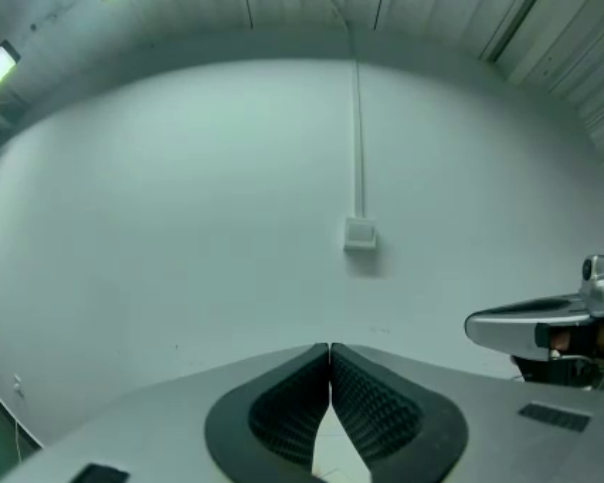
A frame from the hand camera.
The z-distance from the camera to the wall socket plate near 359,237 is 56.2 cm.
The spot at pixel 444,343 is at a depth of 51.6 cm.
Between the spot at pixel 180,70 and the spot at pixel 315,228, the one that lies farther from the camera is the spot at pixel 180,70.
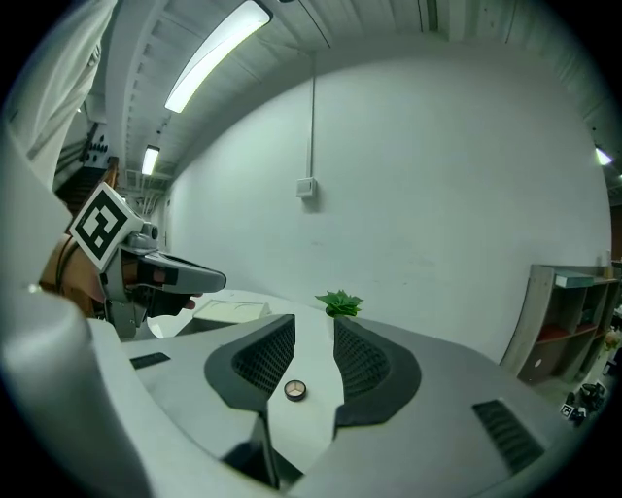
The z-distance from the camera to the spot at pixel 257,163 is 85.2 cm.
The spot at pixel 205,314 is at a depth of 42.8 cm.
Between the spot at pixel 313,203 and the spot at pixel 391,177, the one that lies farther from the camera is the spot at pixel 313,203.
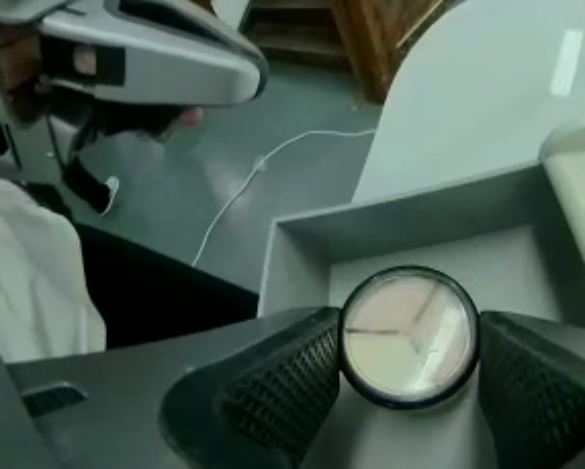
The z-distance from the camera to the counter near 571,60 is 16.1 cm.
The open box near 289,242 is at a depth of 15.0 cm.
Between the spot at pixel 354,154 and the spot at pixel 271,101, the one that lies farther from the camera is the spot at pixel 271,101.
